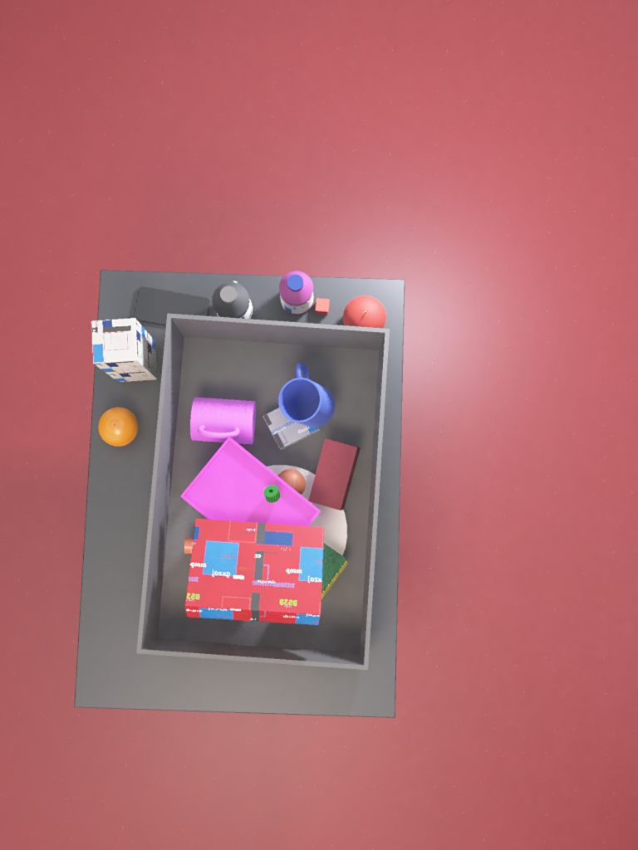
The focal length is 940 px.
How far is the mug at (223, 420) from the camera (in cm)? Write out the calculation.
True size ≈ 11.8 cm
Edge pixels: (191, 418), (254, 422)
Apparent size = √((254 - 191)² + (422 - 418)²) = 63 px
Depth = focal length · true size / apparent size = 940 · 11.8 / 63 = 176.1 cm
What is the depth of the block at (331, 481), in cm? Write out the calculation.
True size ≈ 12.3 cm
Edge pixels: (325, 505), (343, 442)
Apparent size = √((343 - 325)² + (505 - 442)²) = 66 px
Depth = focal length · true size / apparent size = 940 · 12.3 / 66 = 175.2 cm
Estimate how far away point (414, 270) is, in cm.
252.0
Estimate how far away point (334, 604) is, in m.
1.792
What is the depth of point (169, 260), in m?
2.522
